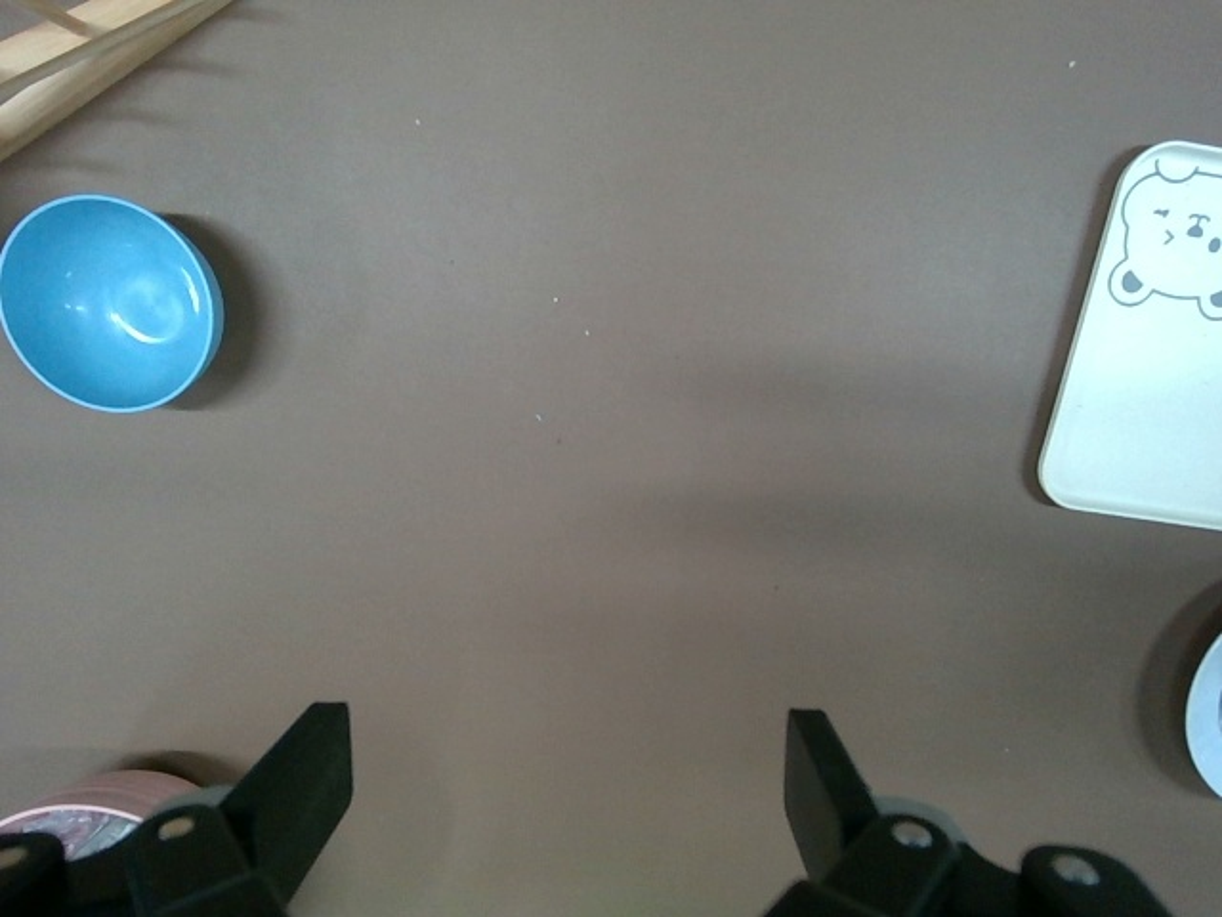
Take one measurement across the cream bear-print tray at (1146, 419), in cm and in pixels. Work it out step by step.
True size: about 26.2 cm
Edges: (1129, 163), (1129, 516)
Apparent size = 516 - 163 = 353 px
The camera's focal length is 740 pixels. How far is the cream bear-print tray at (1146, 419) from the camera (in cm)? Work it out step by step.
Depth = focal length * true size / apparent size = 740 * 26.2 / 353 = 54.9 cm
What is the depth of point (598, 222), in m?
0.52
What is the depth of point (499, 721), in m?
0.59
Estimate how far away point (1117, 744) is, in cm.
62.2
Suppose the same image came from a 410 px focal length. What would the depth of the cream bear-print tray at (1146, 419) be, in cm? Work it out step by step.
Depth = focal length * true size / apparent size = 410 * 26.2 / 353 = 30.4 cm
